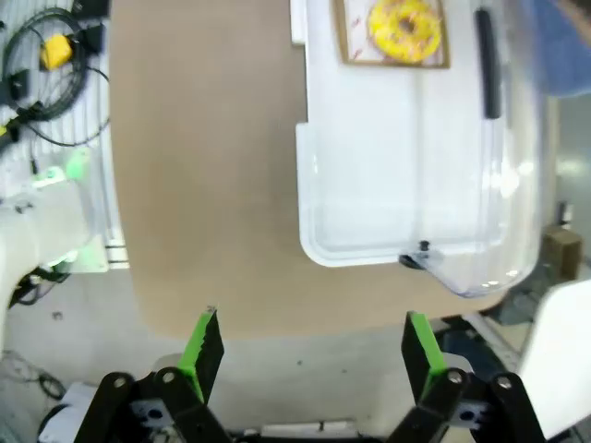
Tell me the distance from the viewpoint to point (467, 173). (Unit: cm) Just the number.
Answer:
42.7
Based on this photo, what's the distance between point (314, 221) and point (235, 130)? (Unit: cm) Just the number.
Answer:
14.7
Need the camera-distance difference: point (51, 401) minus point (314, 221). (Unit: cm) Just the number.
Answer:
115.5
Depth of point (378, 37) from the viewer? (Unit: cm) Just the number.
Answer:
34.6
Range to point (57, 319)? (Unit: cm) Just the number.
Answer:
141.9
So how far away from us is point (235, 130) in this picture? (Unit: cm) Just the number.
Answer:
39.4
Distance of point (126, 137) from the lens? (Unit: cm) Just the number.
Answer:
38.3
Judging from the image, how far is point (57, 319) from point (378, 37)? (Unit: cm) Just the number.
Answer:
189.8
